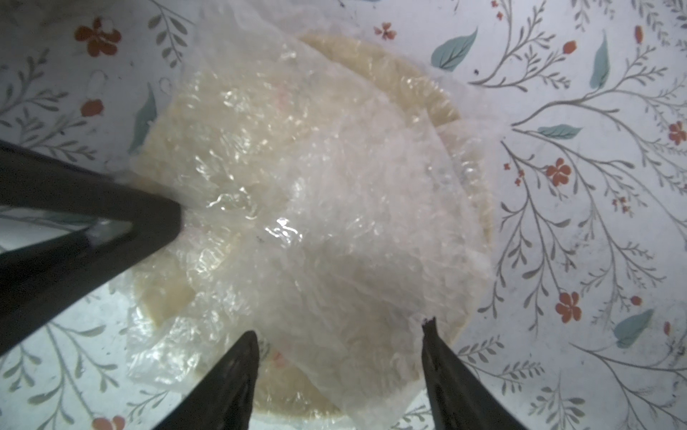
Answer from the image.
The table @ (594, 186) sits 14.6cm from the camera.
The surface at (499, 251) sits 13.8cm from the camera.
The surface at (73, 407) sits 11.0cm from the camera.
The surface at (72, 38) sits 10.6cm from the camera.
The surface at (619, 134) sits 14.8cm from the camera.
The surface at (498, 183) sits 13.7cm from the camera.
